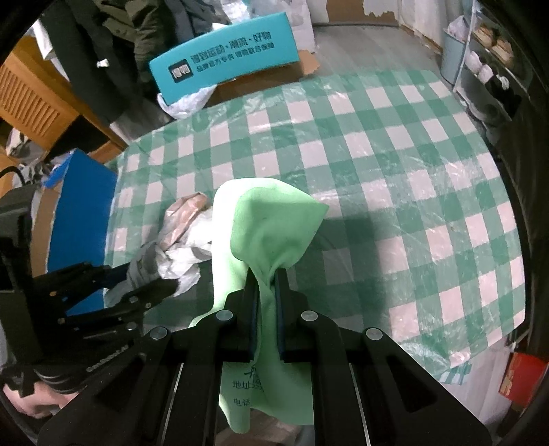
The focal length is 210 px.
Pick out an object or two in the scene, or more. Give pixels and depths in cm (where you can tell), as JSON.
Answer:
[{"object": "red box", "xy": [522, 381]}, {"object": "light green bag", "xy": [271, 226], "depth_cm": 13.4}]

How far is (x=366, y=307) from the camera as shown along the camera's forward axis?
0.175 m

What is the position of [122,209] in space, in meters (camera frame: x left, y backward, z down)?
(0.228, -0.282, -0.020)

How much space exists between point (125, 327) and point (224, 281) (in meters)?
0.073

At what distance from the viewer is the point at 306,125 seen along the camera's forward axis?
10.02 inches

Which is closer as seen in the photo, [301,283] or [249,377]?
[249,377]

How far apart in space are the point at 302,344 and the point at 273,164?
0.221 m

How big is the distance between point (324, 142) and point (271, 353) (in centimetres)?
23.6

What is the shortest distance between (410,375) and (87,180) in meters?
0.426

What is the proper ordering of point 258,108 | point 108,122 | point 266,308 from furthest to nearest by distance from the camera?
1. point 108,122
2. point 258,108
3. point 266,308

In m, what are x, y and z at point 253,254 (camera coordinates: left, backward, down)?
(0.008, -0.128, 0.019)

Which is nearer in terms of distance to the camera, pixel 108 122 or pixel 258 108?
pixel 258 108

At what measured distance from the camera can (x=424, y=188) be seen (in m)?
0.190

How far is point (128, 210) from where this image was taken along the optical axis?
28.1 cm

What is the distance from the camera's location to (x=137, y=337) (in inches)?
3.63

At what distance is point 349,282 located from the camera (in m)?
0.190

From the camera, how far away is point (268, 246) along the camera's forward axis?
132mm

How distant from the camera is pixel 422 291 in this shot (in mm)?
160
